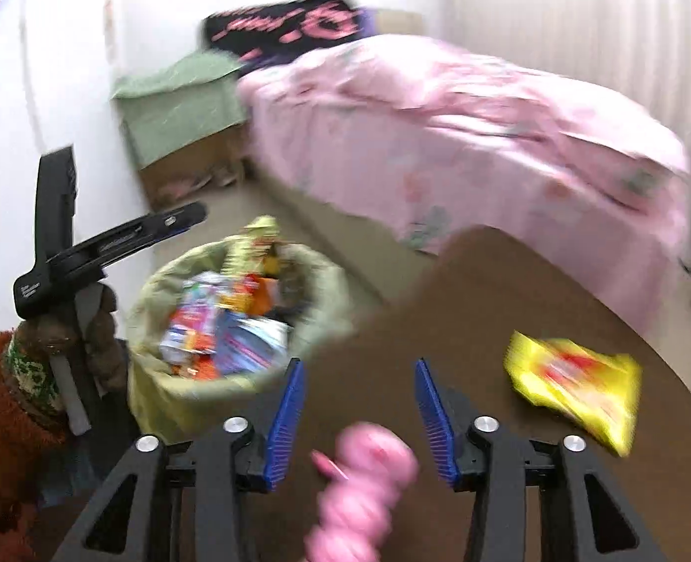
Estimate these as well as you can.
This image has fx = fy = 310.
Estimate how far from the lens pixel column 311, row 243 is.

117.7 cm

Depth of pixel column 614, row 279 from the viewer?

28.7 cm

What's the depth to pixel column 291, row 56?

145.5 cm

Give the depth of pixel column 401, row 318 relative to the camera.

24.1 cm

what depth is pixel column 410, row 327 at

23.4 cm

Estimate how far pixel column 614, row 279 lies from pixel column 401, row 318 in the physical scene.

31.0 cm

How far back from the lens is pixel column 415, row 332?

23.1 cm

